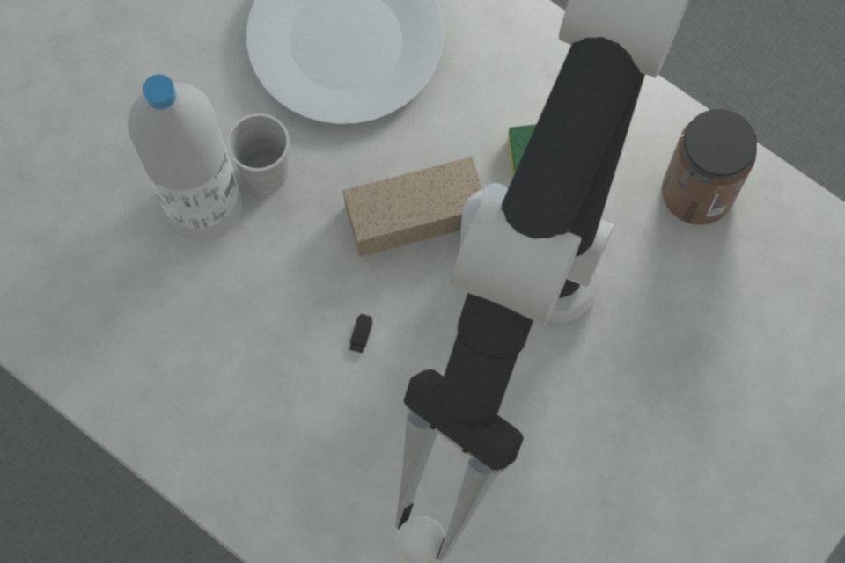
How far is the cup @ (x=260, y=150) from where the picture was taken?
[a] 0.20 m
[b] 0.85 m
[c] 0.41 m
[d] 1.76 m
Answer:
d
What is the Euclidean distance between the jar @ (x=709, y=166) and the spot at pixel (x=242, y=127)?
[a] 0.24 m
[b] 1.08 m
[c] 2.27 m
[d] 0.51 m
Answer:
d
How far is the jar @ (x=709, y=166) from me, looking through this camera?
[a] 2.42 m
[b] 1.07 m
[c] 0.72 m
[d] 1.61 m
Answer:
d
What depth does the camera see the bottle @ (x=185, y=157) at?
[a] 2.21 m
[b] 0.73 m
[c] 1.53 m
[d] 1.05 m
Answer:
c
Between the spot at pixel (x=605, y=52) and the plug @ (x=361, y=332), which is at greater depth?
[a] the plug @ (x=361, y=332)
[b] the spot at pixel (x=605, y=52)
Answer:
a
